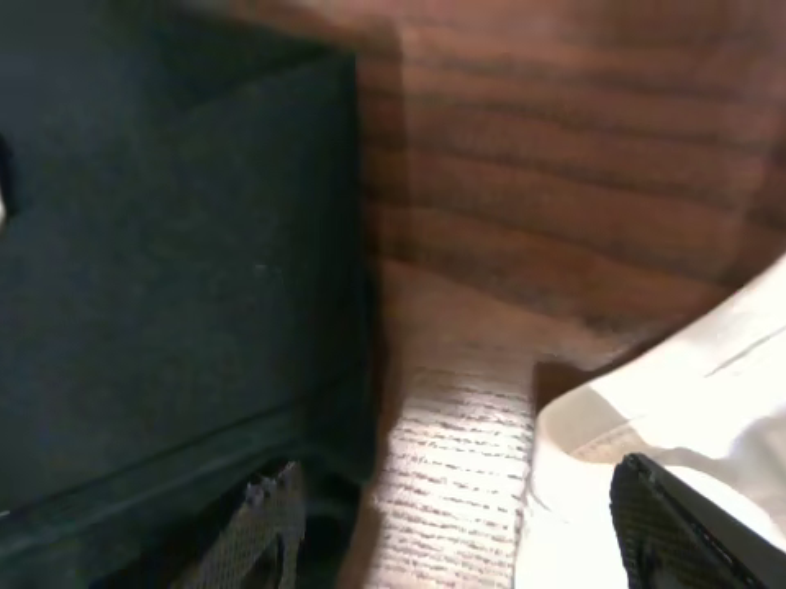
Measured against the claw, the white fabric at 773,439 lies right.
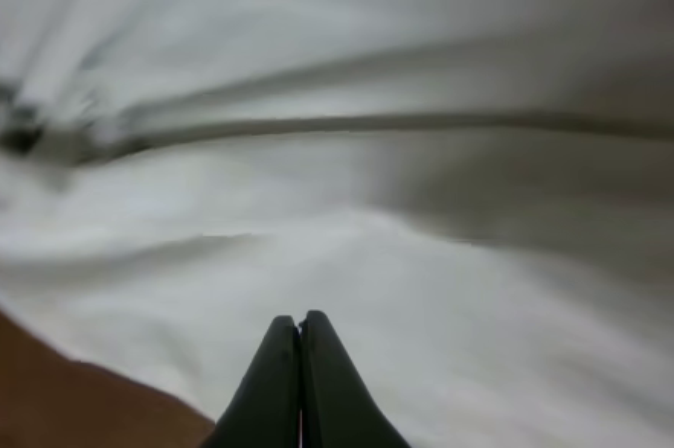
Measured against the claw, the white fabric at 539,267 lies right.
